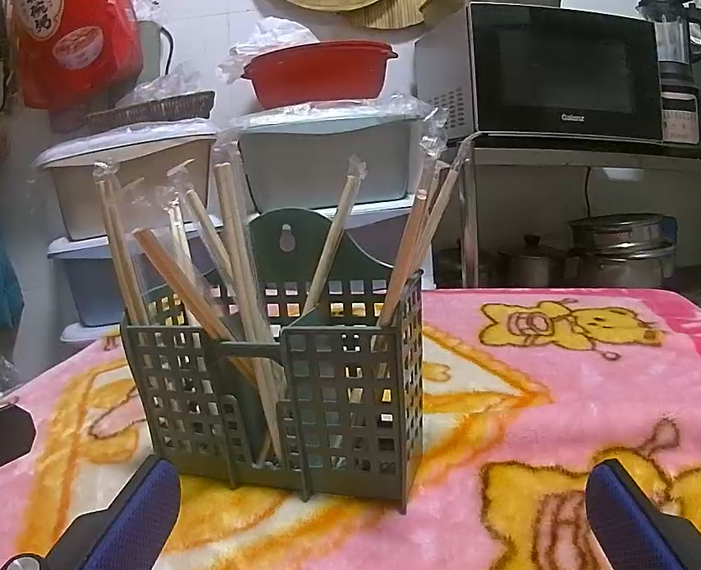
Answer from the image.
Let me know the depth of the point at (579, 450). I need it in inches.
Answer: 12 inches
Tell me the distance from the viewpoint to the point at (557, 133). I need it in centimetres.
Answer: 85 centimetres
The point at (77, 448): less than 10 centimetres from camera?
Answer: nope
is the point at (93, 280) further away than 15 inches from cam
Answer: yep
